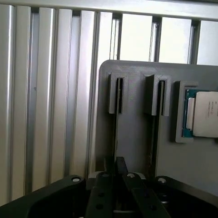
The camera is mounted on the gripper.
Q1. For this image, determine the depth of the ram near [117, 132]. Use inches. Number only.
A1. 6.3

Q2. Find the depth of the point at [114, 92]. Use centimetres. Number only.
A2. 15.5

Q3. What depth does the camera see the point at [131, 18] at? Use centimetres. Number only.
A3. 17.8

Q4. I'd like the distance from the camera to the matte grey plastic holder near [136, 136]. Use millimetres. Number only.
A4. 178

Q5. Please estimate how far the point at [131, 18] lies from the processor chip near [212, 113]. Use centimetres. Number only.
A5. 11.9

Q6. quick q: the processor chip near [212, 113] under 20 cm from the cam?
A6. yes

